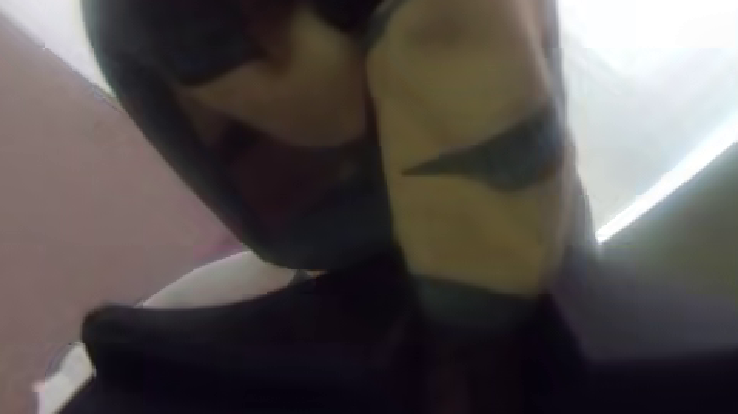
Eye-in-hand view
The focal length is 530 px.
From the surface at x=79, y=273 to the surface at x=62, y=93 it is 17.7 cm.
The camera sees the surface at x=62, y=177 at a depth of 40.5 cm.
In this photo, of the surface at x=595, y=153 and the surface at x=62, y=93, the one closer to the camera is the surface at x=62, y=93.
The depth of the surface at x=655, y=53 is 51.0 cm.
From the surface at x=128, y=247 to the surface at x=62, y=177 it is 8.5 cm.
